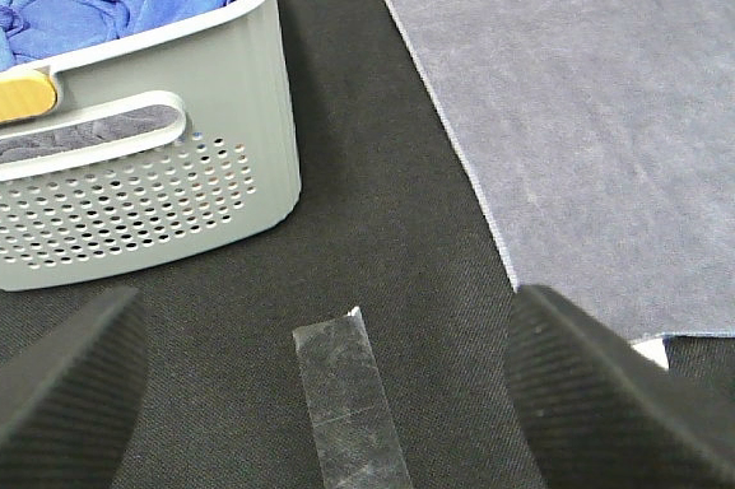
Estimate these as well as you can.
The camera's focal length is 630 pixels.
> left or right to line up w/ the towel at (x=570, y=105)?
Right
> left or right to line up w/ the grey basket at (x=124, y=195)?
Left
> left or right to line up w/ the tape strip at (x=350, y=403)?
Right
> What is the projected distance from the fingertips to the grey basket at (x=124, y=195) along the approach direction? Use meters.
Approximately 0.230 meters
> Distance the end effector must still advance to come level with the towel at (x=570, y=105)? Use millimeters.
Approximately 368 millimeters
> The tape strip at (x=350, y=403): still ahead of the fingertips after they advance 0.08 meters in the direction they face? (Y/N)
Y
